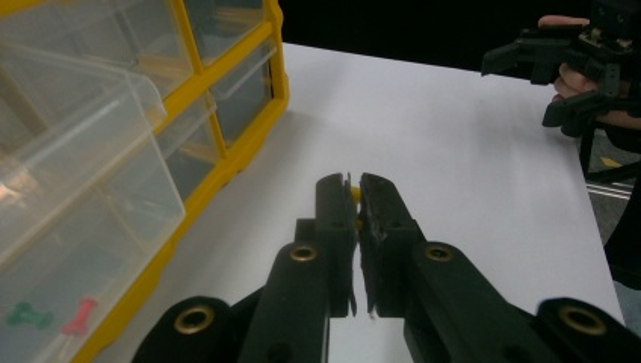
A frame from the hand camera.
camera-to-point at (130, 17) distance (inches)	7.6
Euclidean the point at (130, 17)–the white desk at (454, 152) (inches)	13.3
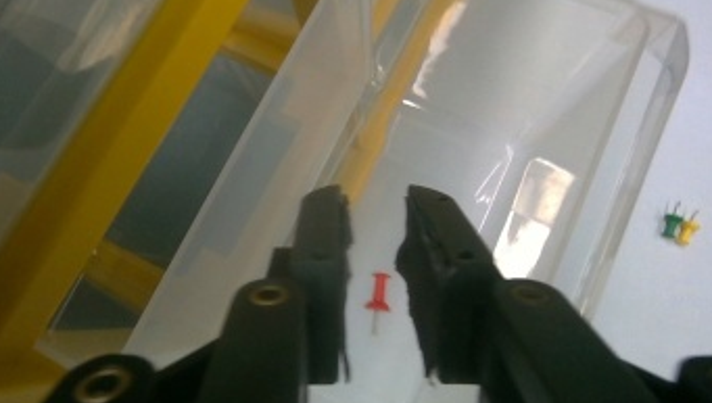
camera-to-yellow pushpin at (690, 228) distance (inches)	11.0
Euclidean the yellow pushpin at (690, 228)–the point at (466, 184) (inches)	5.2
